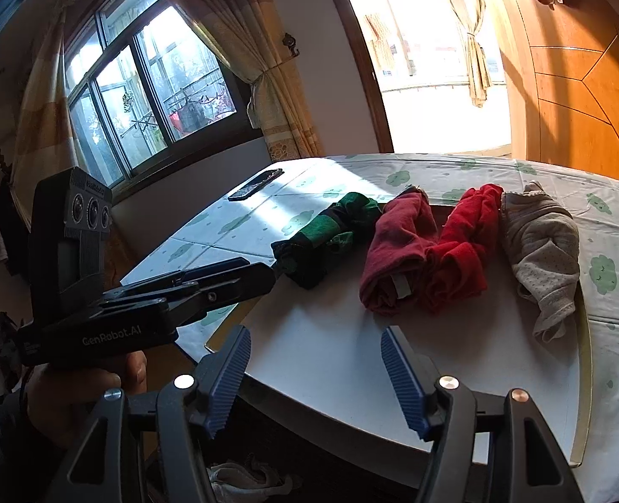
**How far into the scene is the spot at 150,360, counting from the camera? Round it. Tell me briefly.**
Roughly 127 centimetres from the viewpoint.

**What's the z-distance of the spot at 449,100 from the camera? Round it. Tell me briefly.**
About 204 centimetres from the camera.

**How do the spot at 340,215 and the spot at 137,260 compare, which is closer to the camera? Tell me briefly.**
Should be the spot at 340,215.

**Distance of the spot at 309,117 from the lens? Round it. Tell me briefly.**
105 centimetres or so.

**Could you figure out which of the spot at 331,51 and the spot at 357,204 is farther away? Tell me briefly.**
The spot at 331,51 lies farther out.

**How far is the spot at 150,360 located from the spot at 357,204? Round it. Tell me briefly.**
About 158 centimetres.

